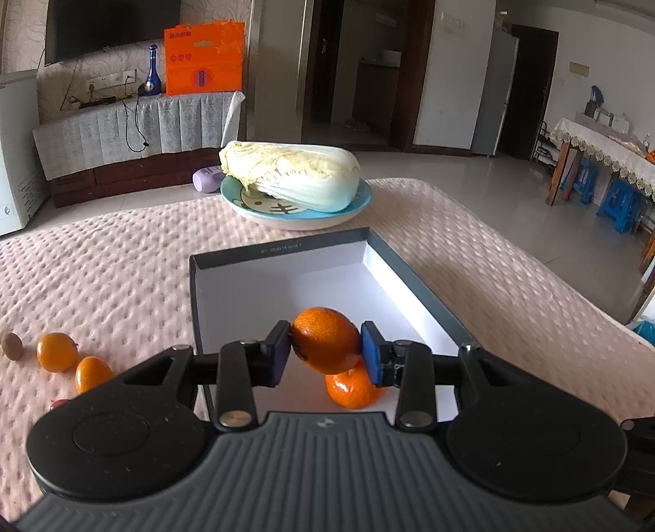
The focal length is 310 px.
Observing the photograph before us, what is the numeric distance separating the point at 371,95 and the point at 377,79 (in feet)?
0.701

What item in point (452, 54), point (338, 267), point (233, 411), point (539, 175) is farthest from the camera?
point (539, 175)

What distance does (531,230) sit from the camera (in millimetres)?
1674

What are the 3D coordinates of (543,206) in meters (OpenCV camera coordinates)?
(1.821, -0.426, 2.084)

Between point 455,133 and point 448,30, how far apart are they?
3.354 ft

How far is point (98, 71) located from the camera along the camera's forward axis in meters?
1.213

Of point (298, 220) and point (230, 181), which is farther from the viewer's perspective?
point (230, 181)

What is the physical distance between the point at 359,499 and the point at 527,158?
4450 mm

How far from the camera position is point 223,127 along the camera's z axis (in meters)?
1.445

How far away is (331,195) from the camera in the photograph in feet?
1.195

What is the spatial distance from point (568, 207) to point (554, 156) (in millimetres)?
1310

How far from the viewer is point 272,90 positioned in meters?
1.767

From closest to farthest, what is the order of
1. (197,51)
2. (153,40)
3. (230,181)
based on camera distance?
(230,181) < (197,51) < (153,40)

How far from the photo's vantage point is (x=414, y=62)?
210.8 cm

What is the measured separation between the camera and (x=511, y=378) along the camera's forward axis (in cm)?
7.3

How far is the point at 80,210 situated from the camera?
1241mm

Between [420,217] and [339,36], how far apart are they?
3.246 metres

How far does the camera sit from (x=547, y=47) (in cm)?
245.7

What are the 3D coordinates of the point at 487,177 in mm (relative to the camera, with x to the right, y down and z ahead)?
(1438, -710, 2411)

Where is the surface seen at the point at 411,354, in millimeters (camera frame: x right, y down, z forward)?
(28, 32, 94)

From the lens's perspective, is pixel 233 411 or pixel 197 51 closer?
pixel 233 411

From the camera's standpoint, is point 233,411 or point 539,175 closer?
point 233,411

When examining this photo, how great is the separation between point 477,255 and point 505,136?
3.814 metres
